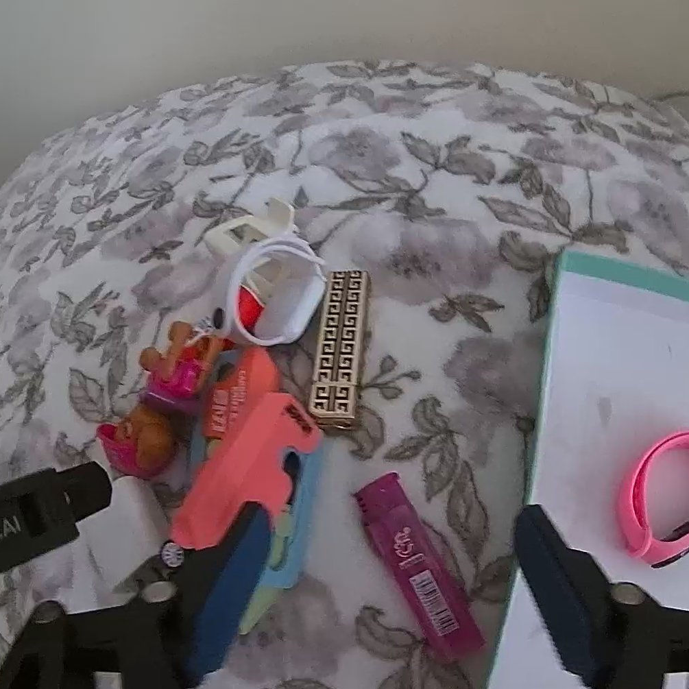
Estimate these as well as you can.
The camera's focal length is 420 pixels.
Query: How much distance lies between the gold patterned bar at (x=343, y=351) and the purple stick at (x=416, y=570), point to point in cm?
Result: around 10.1 centimetres
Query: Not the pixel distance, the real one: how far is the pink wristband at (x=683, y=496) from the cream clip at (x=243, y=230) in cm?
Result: around 27.3 centimetres
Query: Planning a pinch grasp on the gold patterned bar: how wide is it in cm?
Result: around 2.3 centimetres
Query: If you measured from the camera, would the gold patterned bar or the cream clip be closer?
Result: the gold patterned bar
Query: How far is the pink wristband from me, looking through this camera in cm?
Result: around 15.6 centimetres
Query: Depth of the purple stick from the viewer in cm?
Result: around 15.5 centimetres
